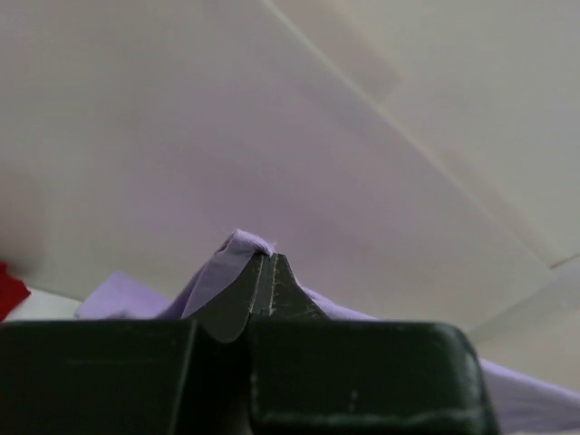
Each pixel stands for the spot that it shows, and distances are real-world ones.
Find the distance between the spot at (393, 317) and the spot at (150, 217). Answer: Roughly 580 mm.
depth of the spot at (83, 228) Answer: 513 mm, roughly.
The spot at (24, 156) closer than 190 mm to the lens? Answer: No
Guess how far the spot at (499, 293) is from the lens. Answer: 808 mm, roughly.
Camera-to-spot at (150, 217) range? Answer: 513 mm or so.
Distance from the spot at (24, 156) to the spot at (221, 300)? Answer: Around 456 mm.
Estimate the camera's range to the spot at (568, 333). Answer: Maybe 779 mm.
